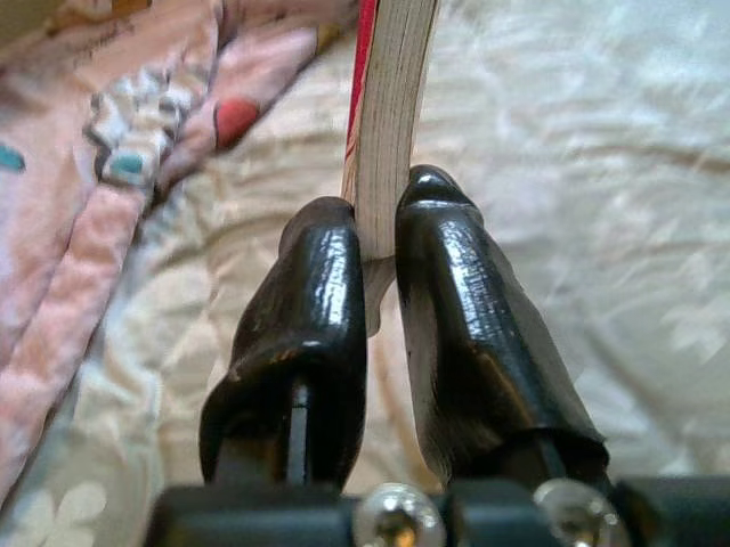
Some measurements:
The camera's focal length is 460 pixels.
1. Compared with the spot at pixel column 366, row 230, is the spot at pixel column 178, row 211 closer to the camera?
No
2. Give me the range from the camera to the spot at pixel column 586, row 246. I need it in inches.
12.9 inches
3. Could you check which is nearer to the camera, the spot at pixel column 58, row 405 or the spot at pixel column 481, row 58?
The spot at pixel column 58, row 405
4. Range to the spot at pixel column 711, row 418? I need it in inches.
9.4 inches
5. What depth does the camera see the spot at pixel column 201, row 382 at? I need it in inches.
10.9 inches
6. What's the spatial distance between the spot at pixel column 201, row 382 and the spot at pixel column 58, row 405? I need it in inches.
3.4 inches
